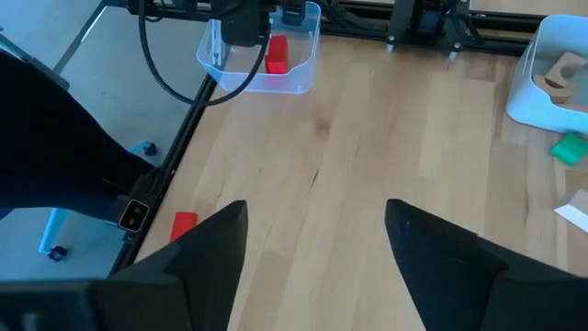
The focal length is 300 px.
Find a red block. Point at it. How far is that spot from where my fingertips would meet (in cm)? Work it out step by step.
Where the fingertips would meet: pixel (322, 214), depth ≈ 10.9 cm
Red block: pixel (277, 58), depth ≈ 50.4 cm
Forward = object depth − fingertip depth = 50.4 − 10.9 = 39.5 cm
Right of the fingertips ≈ -3.9 cm
Down from the fingertips ≈ -19.7 cm
Distance = √(forward² + right² + down²) = √(39.5² + (-3.9)² + (-19.7)²) = 44.3 cm
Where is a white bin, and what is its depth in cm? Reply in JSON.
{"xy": [560, 38], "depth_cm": 43.1}
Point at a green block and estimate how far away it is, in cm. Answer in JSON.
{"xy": [571, 150], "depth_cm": 40.0}
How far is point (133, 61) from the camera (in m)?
1.66
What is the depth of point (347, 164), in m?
0.46
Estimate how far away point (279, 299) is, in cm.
40.3
